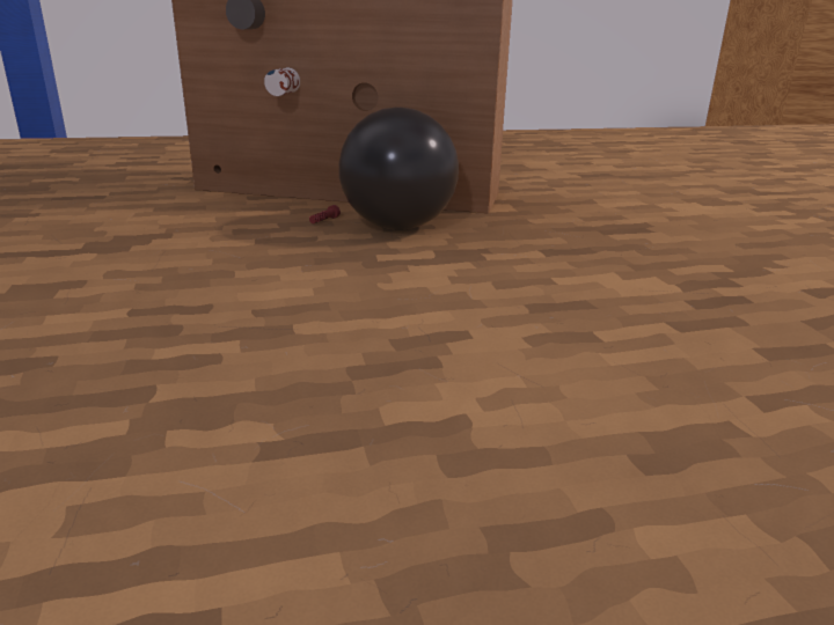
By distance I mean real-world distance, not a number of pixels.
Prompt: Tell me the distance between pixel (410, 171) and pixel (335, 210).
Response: Approx. 0.073 m

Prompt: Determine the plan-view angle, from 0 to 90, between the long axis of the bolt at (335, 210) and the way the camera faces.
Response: Approx. 29 degrees

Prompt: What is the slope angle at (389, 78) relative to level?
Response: Approx. 90 degrees

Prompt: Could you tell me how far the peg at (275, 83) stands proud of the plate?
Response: Approx. 0.020 m

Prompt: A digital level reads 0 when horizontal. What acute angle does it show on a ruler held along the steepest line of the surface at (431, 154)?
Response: Approx. 65 degrees

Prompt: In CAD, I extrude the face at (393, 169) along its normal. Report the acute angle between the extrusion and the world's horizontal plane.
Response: Approx. 13 degrees

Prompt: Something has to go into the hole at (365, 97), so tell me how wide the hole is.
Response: Approx. 0.017 m

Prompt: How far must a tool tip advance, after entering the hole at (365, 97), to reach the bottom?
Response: Approx. 0.006 m

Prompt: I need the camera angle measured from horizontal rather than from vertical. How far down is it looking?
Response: Approx. 24 degrees

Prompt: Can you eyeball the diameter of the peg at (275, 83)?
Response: Approx. 0.015 m

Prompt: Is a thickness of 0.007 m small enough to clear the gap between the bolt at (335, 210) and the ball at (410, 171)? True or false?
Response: True

